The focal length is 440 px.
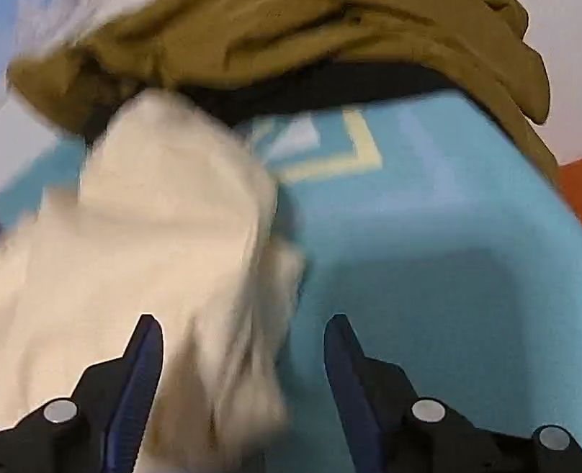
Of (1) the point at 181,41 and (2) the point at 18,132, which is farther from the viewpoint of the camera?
(2) the point at 18,132

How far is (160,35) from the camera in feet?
1.050

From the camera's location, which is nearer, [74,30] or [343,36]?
[343,36]

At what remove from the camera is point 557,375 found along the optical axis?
113 mm

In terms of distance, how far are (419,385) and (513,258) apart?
56mm

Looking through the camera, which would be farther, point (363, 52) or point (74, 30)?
point (74, 30)

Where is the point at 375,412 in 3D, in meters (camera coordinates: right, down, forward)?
(0.017, 0.033, 0.079)

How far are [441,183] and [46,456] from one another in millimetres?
176

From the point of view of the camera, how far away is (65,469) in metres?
0.061

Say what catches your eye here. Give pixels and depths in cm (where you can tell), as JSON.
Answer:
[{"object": "cream garment", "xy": [108, 271]}, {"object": "bare sheet", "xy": [451, 271], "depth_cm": 15.6}, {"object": "olive garment", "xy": [310, 11], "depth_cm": 25.6}]

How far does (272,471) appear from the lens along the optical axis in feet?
0.447

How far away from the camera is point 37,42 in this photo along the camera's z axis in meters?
0.425

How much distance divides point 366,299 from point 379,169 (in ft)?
0.244

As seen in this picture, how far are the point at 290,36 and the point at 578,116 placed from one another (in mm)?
537

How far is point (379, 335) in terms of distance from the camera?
0.155 metres

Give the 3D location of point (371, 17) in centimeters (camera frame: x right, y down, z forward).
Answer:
(5.4, -13.8, 25.3)

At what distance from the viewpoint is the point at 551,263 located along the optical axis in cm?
13.6

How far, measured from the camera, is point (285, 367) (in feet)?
0.538
